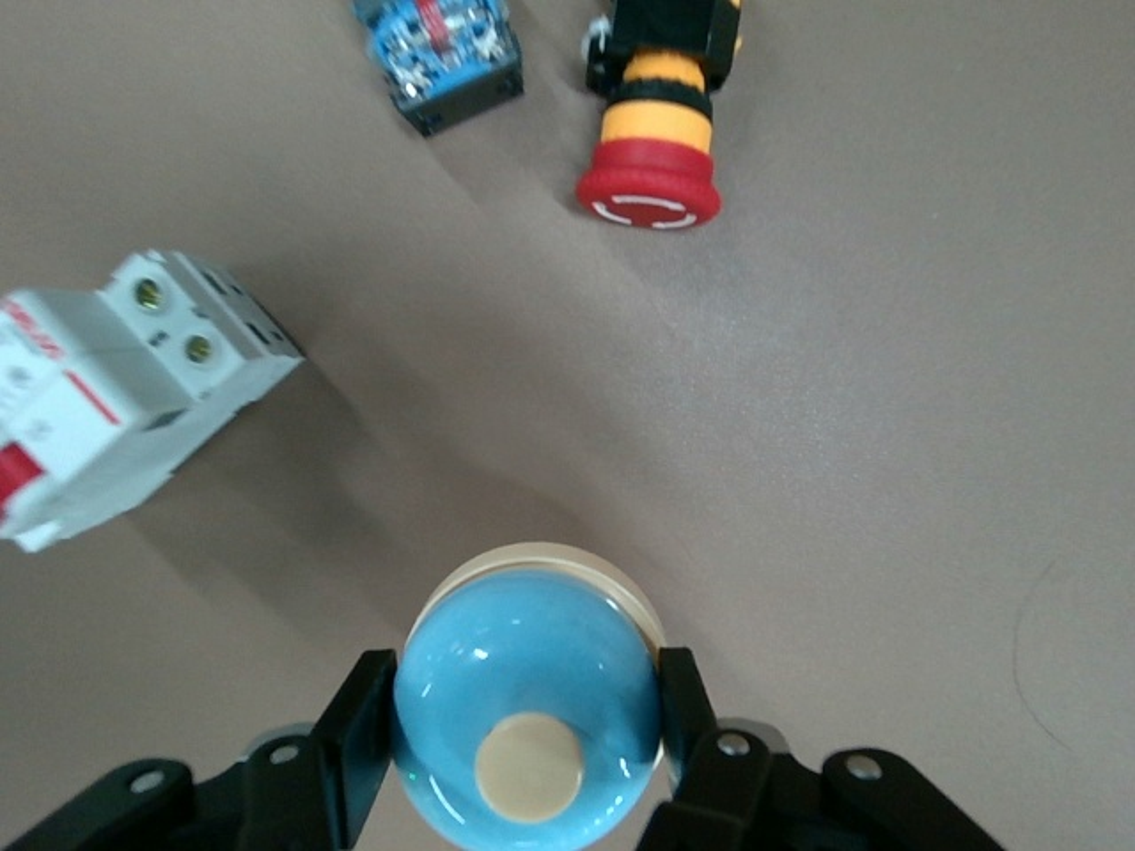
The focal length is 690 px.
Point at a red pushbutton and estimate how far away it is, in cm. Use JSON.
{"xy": [644, 181], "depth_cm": 16.6}
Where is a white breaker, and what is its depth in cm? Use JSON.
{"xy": [128, 373], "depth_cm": 15.2}
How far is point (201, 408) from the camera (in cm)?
17.4
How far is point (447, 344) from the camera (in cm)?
20.5
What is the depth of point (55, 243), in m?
0.200
